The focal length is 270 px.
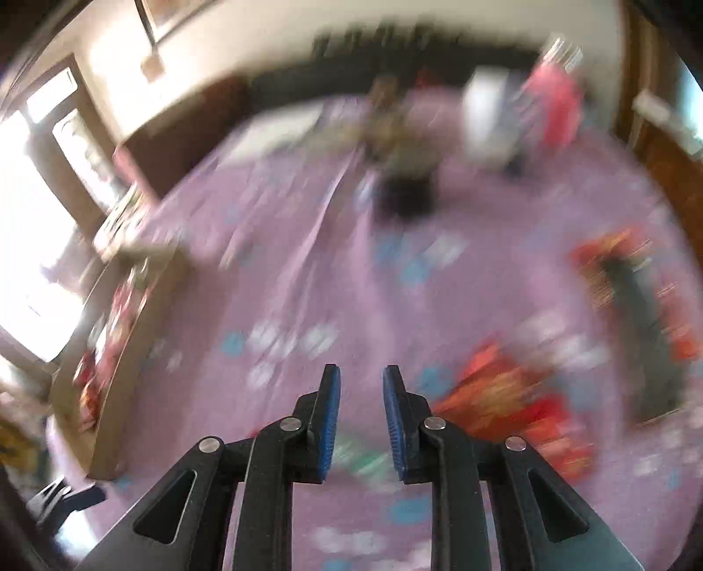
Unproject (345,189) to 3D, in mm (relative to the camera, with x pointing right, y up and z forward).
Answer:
(-15, 128, 287)

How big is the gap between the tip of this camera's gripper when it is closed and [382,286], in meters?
0.10

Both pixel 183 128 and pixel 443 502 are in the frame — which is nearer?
pixel 443 502

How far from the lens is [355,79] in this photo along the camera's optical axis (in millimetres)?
995

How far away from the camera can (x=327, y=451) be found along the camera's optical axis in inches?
2.96

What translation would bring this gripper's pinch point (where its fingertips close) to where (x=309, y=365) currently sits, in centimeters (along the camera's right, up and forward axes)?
(-3.6, -0.9, 5.8)

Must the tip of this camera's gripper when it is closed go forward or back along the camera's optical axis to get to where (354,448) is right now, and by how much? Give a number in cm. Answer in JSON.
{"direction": "forward", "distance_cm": 2.2}

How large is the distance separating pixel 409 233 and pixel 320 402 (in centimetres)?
17.9

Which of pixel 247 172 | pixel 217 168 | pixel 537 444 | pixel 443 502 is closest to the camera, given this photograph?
pixel 443 502

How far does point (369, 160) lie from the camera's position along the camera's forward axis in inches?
12.56

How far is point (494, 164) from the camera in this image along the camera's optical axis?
10.61 inches

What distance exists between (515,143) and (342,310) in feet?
0.86

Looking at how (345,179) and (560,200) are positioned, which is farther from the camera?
(345,179)

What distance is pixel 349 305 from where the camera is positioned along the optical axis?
0.21 metres

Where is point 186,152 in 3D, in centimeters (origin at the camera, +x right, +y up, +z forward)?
(-91.6, 79.2, 105.5)

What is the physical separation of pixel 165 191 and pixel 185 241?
1163 mm

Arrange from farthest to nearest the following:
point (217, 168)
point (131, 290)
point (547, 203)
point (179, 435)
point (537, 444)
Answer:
1. point (217, 168)
2. point (131, 290)
3. point (547, 203)
4. point (179, 435)
5. point (537, 444)

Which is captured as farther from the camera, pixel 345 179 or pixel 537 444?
pixel 345 179

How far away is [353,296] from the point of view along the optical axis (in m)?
0.21

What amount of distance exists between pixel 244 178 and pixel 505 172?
0.38 m

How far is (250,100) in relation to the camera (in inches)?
46.91

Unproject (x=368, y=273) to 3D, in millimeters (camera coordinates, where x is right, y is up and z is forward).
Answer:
(8, 23, 217)

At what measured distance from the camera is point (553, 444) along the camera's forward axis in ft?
0.37

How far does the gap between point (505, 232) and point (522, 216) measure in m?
0.03

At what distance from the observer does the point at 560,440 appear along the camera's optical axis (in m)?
0.11

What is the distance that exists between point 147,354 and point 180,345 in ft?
0.18

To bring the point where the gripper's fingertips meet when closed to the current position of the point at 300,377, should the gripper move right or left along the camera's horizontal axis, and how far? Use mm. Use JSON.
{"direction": "left", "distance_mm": 42}
